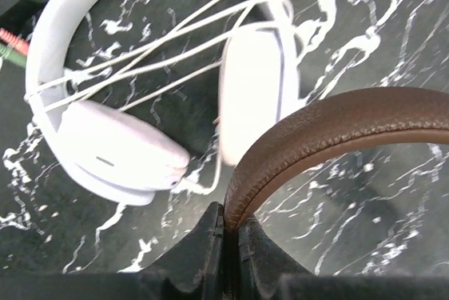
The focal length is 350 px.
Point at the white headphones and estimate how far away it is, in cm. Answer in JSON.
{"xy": [121, 158], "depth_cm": 21.3}
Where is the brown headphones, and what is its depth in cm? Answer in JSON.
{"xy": [360, 119], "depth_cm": 10.0}
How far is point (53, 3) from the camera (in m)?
0.24
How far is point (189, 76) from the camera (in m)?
0.27
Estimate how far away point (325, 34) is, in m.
0.27
